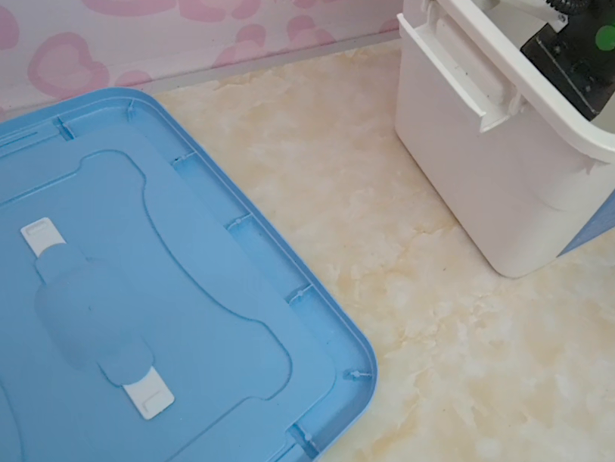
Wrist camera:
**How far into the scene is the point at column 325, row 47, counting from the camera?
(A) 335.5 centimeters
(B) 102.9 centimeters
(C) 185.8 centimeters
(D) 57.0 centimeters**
(D) 57.0 centimeters

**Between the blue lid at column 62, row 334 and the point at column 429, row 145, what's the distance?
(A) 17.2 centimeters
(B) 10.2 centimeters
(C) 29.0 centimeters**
(C) 29.0 centimeters

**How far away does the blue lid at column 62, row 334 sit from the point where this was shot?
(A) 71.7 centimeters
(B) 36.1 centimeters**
(B) 36.1 centimeters

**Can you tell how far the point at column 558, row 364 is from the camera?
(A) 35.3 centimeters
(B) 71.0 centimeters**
(A) 35.3 centimeters

